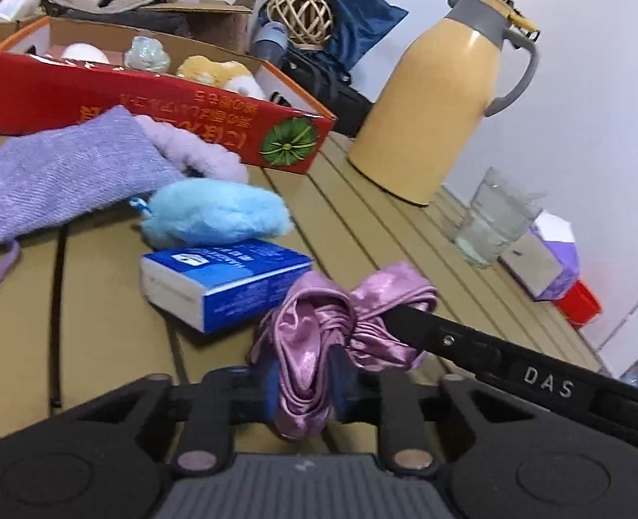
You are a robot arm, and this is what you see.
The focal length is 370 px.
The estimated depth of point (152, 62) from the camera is 37.3 centimeters.
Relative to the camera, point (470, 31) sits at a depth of 37.5 centimeters.
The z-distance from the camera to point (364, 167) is 48.0 centimeters.
